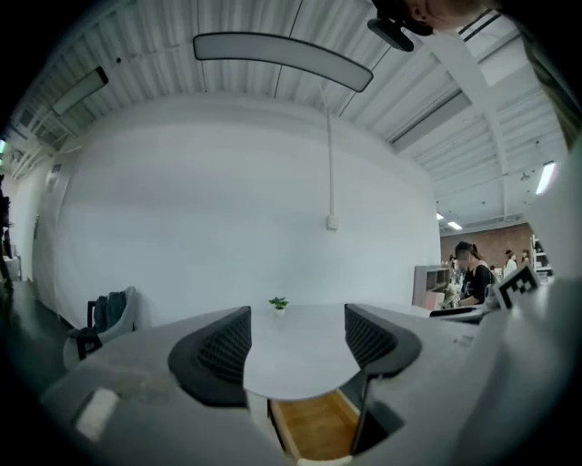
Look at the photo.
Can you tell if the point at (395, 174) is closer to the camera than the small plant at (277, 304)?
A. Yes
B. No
B
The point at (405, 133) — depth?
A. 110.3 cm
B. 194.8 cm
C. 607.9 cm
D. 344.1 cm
A
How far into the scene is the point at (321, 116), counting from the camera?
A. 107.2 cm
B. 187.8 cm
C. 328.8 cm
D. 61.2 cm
A
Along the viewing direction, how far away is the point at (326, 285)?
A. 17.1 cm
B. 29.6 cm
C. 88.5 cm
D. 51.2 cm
C
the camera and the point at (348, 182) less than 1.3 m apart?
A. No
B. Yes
B
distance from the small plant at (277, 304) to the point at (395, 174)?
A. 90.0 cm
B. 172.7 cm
B
